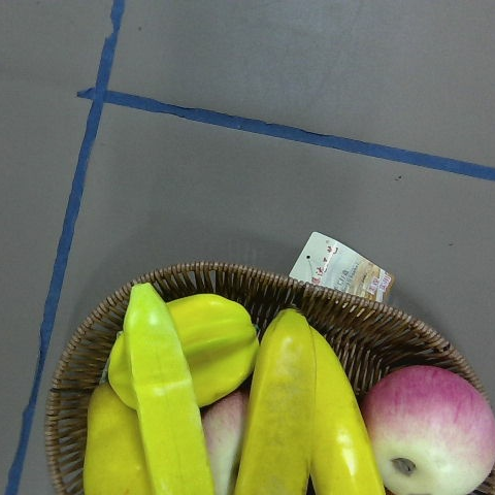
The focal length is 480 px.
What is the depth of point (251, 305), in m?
0.351
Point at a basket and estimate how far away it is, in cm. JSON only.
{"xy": [376, 339], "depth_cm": 34.7}
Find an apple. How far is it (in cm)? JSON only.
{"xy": [431, 425], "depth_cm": 27.8}
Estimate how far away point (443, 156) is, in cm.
36.7
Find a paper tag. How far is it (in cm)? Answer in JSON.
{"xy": [328, 263], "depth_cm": 36.1}
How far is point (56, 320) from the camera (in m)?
0.374
